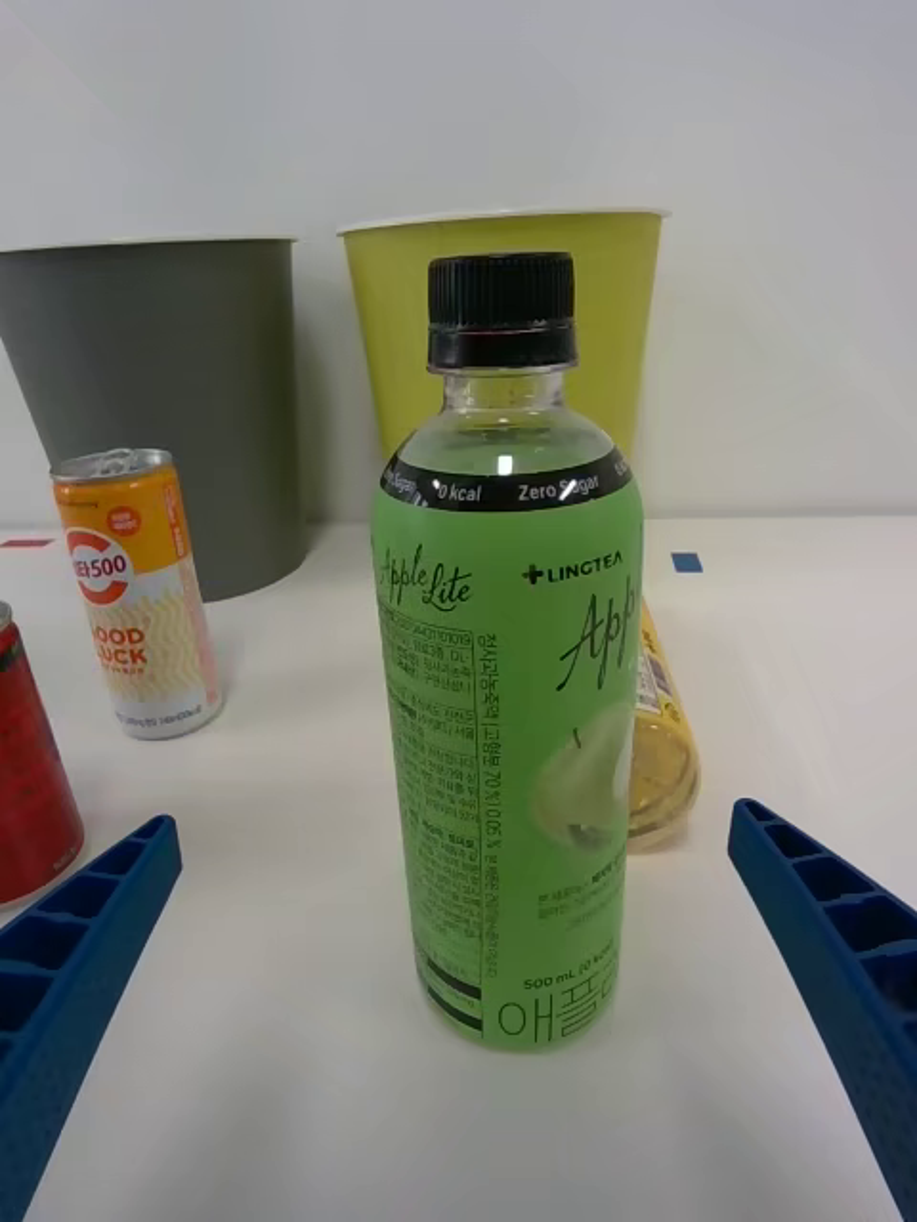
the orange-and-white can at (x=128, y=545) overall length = 14 centimetres
